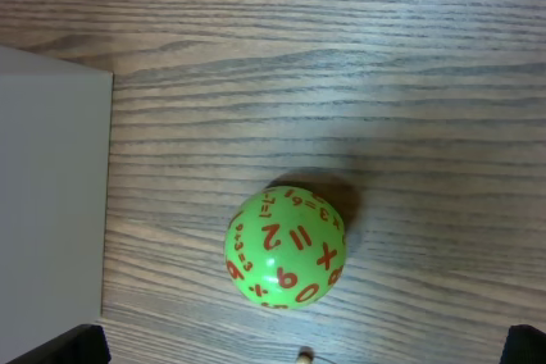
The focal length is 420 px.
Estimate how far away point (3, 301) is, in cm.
22.1
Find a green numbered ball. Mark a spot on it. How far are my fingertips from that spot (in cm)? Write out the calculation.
Where the fingertips would meet: at (297, 349), depth ~ 9.5 cm
Green numbered ball: at (286, 226), depth ~ 19.8 cm
Forward = object depth - fingertip depth = 19.8 - 9.5 = 10.3 cm
Right of the fingertips ~ -0.6 cm
Down from the fingertips ~ -2.1 cm
Distance = sqrt(forward**2 + right**2 + down**2) = sqrt(10.3**2 + (-0.6)**2 + (-2.1)**2) = 10.5 cm
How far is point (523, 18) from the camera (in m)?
0.20
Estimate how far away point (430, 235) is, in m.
0.24
